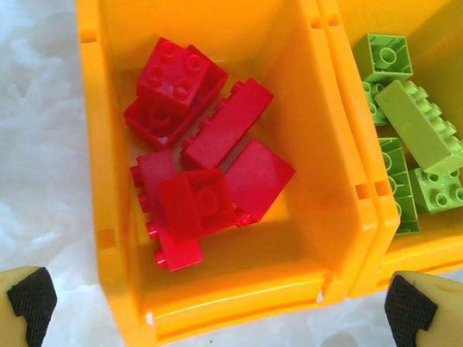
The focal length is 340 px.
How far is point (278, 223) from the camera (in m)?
0.22
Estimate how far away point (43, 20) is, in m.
0.23
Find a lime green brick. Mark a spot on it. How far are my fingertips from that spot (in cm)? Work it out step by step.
Where the fingertips would meet: at (218, 285), depth ≈ 9.4 cm
Lime green brick: at (439, 152), depth ≈ 20.1 cm
Ahead = object depth − fingertip depth = 20.1 − 9.4 = 10.7 cm
Right of the fingertips ≈ 13.3 cm
Down from the fingertips ≈ -4.0 cm
Straight-line distance = √(ahead² + right² + down²) = √(10.7² + 13.3² + (-4.0)²) = 17.5 cm
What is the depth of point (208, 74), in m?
0.21
